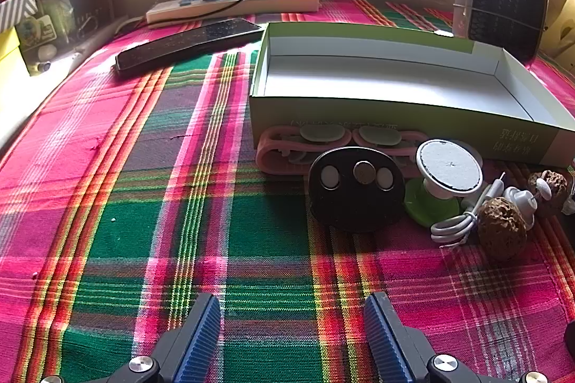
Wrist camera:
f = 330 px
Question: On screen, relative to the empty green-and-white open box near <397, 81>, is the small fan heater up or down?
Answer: Up

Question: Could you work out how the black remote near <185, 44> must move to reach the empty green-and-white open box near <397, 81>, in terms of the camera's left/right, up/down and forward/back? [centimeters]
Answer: Right 19.8 centimetres, down 6.6 centimetres and back 4.5 centimetres

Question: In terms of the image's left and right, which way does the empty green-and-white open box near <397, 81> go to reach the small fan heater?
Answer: Right

